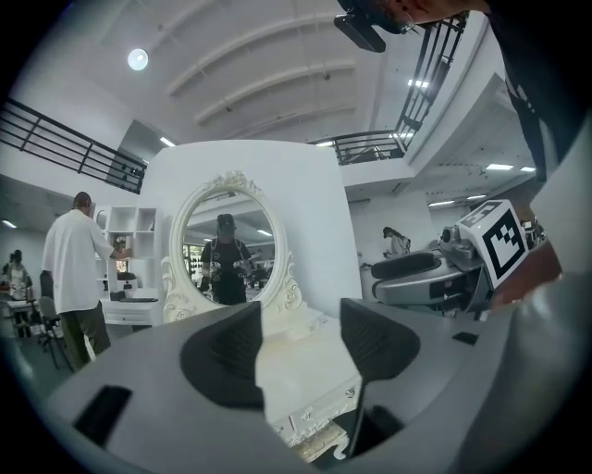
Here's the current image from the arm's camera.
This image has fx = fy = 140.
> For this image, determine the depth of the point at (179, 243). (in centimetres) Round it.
Looks like 46 centimetres.
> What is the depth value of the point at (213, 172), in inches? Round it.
About 51 inches from the camera.
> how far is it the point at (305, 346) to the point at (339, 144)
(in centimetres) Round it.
Straight line: 356 centimetres.
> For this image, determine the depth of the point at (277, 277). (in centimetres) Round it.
Estimated at 67 centimetres.
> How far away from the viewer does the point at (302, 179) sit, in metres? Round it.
The camera is 1.09 metres from the point at (302, 179).
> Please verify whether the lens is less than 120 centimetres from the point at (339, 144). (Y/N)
N.
